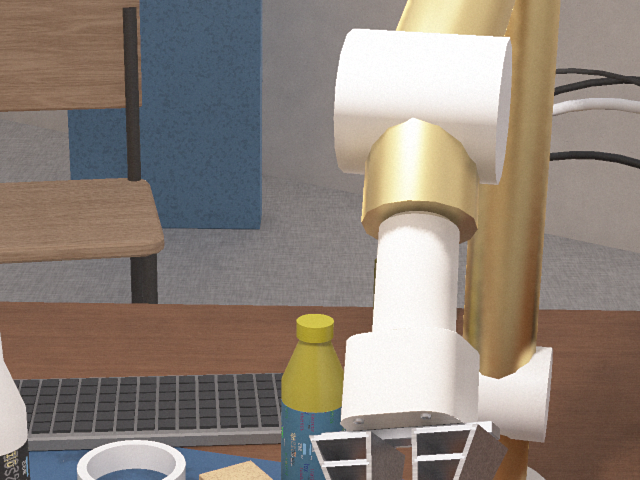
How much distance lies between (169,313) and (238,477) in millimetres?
463

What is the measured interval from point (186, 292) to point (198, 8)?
81.5cm

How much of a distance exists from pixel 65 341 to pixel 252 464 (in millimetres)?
408

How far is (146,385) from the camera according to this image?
1.358 metres

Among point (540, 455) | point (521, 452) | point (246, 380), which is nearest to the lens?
point (521, 452)

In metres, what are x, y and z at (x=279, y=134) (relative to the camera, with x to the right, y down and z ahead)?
(-0.131, -0.341, 4.506)

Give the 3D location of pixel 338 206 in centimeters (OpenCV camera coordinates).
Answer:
(5.7, -10.2, 426.8)

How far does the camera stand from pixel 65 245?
2.519 meters

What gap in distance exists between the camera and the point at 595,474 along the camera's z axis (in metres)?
1.239

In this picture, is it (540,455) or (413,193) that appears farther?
(540,455)

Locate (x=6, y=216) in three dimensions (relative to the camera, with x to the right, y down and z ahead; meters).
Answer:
(-0.600, -0.045, 2.668)

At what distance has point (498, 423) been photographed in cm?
109.0

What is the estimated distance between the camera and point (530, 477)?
1.159 m

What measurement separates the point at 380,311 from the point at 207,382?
2.338ft

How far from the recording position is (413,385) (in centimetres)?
64.2

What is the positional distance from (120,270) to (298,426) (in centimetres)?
263.8

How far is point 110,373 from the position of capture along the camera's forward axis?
1.425 metres

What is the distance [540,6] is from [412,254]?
0.367m

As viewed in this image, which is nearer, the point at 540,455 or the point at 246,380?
the point at 540,455

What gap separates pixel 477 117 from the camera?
69.5cm

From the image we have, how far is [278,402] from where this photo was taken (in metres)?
1.334

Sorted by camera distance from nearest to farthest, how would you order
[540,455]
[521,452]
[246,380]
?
[521,452]
[540,455]
[246,380]
